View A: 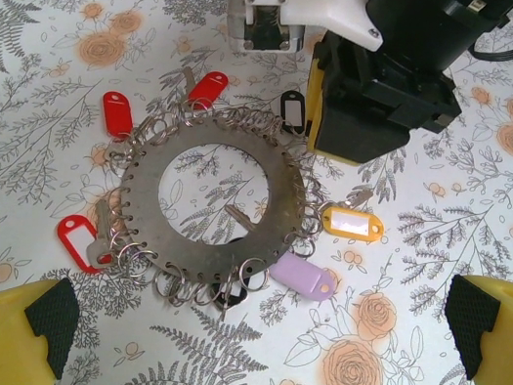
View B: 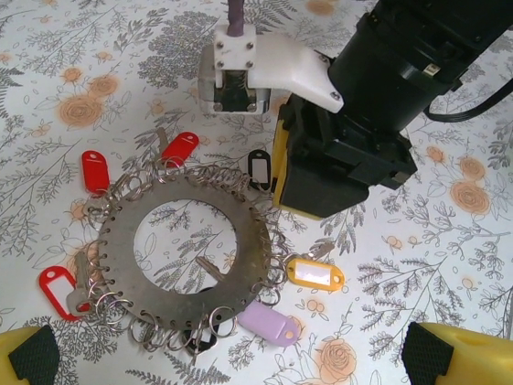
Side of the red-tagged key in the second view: left.
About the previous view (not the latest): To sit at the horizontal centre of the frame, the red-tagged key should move right.
